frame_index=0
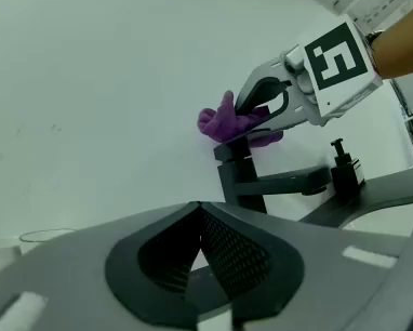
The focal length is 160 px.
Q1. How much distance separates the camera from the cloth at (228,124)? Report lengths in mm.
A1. 221

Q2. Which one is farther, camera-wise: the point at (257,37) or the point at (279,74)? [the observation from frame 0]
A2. point at (257,37)

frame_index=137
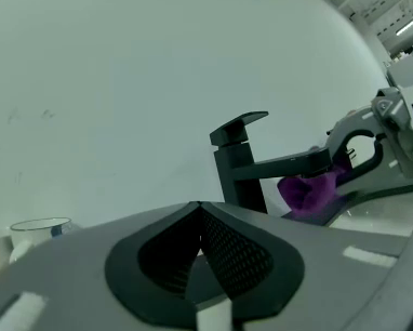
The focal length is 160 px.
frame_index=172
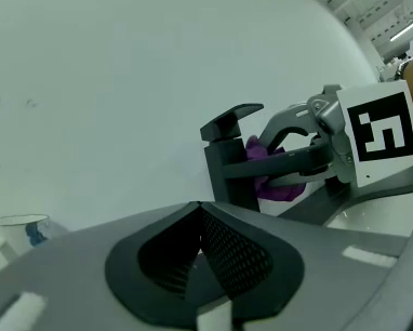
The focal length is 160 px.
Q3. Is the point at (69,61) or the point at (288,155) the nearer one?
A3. point at (288,155)

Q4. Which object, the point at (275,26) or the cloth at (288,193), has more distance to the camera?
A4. point at (275,26)

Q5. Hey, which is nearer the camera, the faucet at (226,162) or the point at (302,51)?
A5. faucet at (226,162)

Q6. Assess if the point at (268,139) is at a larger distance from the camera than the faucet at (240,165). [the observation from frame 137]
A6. Yes.

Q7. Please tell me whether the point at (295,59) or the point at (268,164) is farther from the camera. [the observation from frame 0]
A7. point at (268,164)

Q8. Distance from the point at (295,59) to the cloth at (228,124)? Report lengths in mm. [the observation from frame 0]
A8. 120

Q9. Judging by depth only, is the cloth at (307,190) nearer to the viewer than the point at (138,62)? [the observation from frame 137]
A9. Yes.

